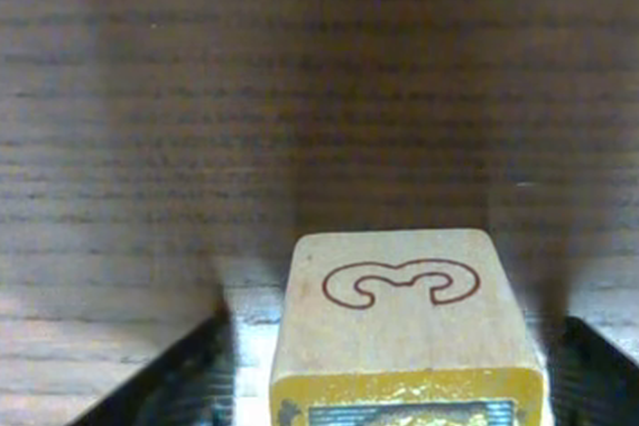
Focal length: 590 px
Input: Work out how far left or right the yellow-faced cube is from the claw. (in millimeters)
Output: For the yellow-faced cube: 3 millimeters right.
